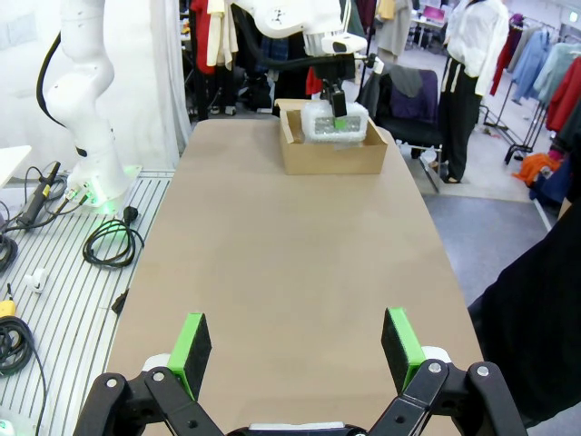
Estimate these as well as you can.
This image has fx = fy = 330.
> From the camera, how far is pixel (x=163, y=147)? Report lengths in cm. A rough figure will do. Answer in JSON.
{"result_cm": 168}
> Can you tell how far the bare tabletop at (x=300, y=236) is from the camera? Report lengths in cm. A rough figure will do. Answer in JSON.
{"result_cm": 64}
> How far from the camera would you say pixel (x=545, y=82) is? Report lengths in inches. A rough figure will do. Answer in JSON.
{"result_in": 83}
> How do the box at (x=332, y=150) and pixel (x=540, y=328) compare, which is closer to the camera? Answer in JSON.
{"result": "pixel (x=540, y=328)"}
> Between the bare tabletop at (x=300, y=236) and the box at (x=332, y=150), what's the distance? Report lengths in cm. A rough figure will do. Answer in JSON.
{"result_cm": 23}
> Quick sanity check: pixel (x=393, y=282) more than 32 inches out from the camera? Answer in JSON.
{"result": false}
